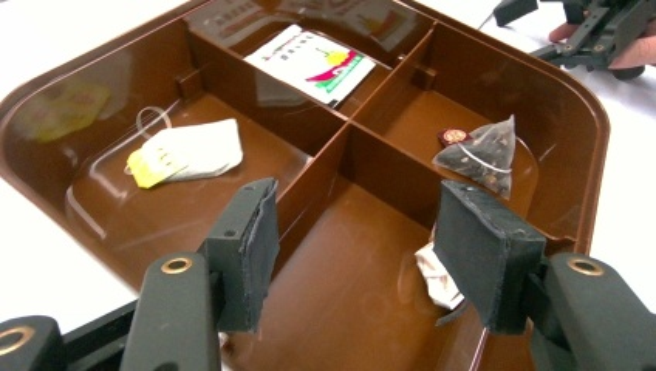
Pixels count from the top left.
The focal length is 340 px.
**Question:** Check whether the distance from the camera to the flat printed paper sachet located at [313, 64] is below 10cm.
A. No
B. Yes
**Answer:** A. No

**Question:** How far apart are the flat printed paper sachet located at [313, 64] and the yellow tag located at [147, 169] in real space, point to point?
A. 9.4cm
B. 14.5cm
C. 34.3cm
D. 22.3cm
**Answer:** B. 14.5cm

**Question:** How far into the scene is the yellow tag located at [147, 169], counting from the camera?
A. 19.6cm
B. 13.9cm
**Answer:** A. 19.6cm

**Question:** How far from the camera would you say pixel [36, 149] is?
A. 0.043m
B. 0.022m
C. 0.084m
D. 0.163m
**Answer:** D. 0.163m

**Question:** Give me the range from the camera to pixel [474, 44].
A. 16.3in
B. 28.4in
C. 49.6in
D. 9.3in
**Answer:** D. 9.3in

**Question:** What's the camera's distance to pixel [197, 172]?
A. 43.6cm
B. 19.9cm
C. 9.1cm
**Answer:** B. 19.9cm

